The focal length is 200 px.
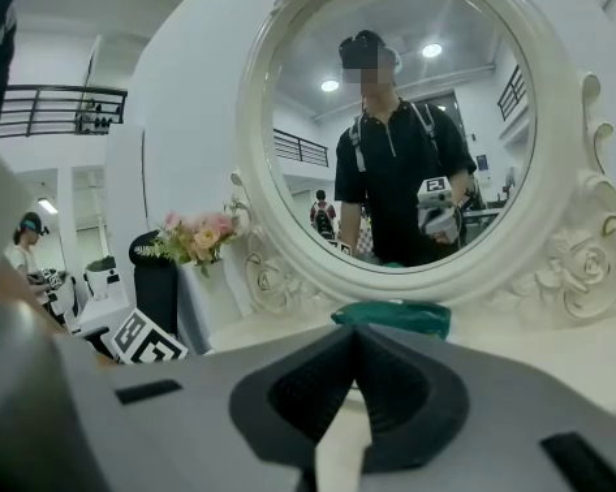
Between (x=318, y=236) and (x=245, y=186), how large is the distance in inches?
7.00

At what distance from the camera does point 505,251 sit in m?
0.153

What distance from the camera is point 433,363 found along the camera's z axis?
57 mm

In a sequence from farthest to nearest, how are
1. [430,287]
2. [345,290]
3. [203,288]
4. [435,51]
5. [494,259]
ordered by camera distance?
[435,51] → [203,288] → [345,290] → [430,287] → [494,259]

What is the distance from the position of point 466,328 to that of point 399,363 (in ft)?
0.680

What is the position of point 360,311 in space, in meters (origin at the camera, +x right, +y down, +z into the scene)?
(0.062, 0.082, 0.231)

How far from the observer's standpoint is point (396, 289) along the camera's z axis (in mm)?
242

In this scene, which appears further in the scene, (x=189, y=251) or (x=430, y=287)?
(x=189, y=251)

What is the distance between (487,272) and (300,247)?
0.272 meters

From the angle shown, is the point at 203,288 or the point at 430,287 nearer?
the point at 430,287

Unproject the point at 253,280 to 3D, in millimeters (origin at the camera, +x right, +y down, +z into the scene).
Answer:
(-123, 77, 446)

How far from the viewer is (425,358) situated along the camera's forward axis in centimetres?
6.2

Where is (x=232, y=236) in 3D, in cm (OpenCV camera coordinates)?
(-15.1, -1.8, 39.3)

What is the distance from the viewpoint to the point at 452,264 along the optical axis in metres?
0.207

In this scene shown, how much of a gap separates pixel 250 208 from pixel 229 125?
8.38 inches

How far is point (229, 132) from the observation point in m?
0.410

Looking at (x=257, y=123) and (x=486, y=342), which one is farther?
(x=257, y=123)

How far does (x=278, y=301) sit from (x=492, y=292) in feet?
1.222

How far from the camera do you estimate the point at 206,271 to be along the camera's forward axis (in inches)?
15.55

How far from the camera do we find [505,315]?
165 millimetres

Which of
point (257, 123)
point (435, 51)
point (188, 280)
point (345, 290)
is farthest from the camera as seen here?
point (435, 51)

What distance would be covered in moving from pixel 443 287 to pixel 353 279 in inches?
4.93

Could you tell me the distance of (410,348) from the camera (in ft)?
0.235
